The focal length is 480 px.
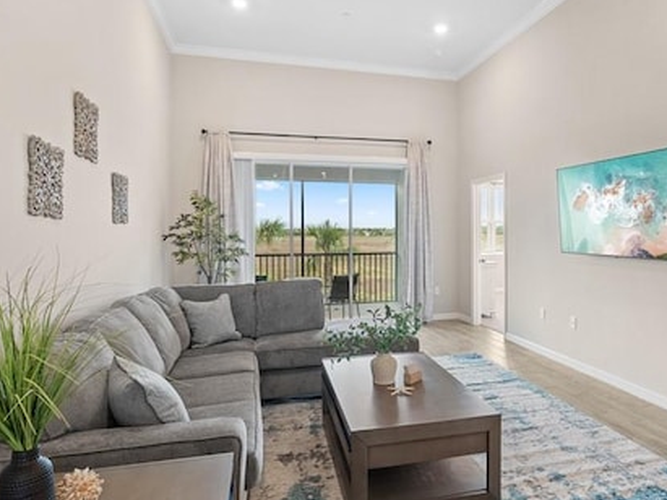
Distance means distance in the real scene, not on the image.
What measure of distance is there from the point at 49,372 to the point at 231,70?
5.56 metres

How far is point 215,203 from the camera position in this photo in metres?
6.15

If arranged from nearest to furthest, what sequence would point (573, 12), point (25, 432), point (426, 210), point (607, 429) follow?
point (25, 432)
point (607, 429)
point (573, 12)
point (426, 210)

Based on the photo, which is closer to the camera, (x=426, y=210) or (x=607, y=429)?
(x=607, y=429)

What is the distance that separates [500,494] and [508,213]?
12.4ft

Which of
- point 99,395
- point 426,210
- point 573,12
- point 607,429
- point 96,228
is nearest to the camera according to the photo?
point 99,395

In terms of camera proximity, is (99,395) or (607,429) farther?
(607,429)

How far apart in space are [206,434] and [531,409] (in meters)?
2.42

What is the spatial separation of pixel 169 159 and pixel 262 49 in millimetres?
1793

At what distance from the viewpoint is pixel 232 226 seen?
20.5ft

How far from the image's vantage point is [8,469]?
1.30 m

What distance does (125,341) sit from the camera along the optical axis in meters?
2.66

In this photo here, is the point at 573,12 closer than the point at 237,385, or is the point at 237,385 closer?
the point at 237,385

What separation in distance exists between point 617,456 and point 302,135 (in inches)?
204

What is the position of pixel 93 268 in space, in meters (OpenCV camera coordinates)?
(-1.53, 0.12, 3.35)

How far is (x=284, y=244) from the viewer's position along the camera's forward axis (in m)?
6.56

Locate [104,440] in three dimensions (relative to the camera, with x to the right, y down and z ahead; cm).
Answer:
(-78, 66, 180)

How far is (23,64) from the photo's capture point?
2.42 metres

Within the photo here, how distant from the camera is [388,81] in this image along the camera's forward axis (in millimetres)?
6660

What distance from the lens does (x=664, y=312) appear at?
3231 millimetres

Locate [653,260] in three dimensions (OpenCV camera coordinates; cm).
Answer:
(239, 8, 327)

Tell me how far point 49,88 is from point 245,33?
344 centimetres

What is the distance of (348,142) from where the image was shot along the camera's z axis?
660 cm
